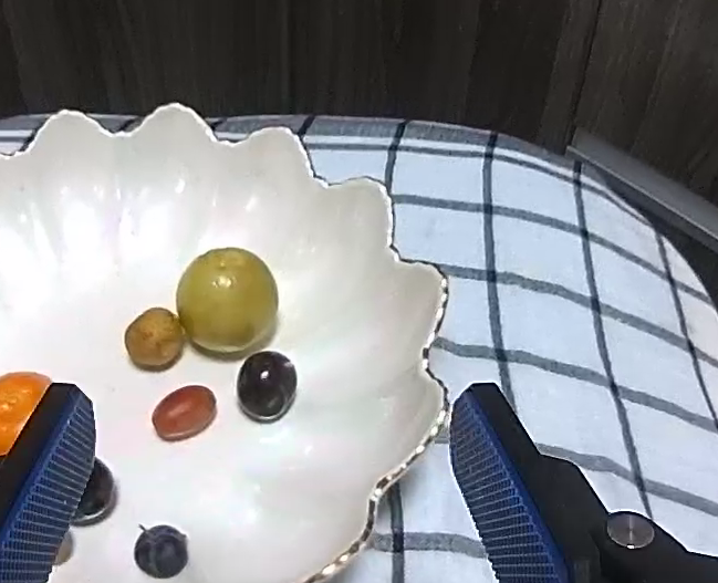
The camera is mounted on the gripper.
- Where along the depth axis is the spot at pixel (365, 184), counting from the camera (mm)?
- 311 millimeters
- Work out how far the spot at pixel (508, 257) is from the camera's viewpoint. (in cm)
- 37.7 centimeters
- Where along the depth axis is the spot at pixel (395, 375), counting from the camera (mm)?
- 272 millimeters
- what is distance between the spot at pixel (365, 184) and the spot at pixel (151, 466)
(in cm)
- 15.8 centimeters
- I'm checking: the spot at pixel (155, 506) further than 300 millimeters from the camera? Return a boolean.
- False
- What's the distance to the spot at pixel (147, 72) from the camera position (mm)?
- 665 millimeters
